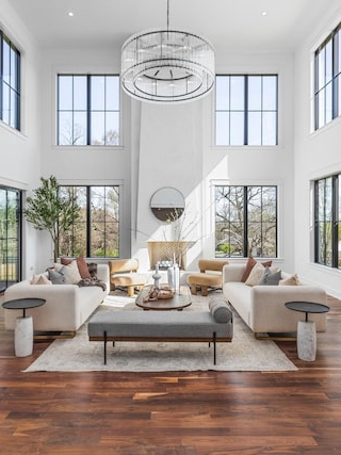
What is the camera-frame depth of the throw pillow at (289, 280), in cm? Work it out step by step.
Opposite edges: (279, 283), (299, 279)
True span parallel to the image plane: about 25.4 cm
Span in pixels = sqrt((299 - 279)^2 + (283 - 279)^2) = 20 px
Focal length: about 350 px
Distance from the camera = focal length * true span / span in pixels = 350 * 25.4 / 20 = 444.5 cm
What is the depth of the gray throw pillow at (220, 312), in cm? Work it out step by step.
Opposite edges: (220, 298), (220, 323)
True span parallel to the image plane: about 26.3 cm
Span in pixels = 323 - 298 = 25 px
Distance from the camera = focal length * true span / span in pixels = 350 * 26.3 / 25 = 368.2 cm
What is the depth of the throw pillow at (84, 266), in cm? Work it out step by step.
Opposite edges: (78, 255), (87, 279)
True span parallel to the image plane: about 44.0 cm
Span in pixels = sqrt((87 - 78)^2 + (279 - 255)^2) = 26 px
Distance from the camera = focal length * true span / span in pixels = 350 * 44.0 / 26 = 592.3 cm
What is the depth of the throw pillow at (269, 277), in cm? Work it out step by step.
Opposite edges: (261, 278), (281, 278)
True span parallel to the image plane: about 27.4 cm
Span in pixels = 281 - 261 = 20 px
Distance from the camera = focal length * true span / span in pixels = 350 * 27.4 / 20 = 479.5 cm
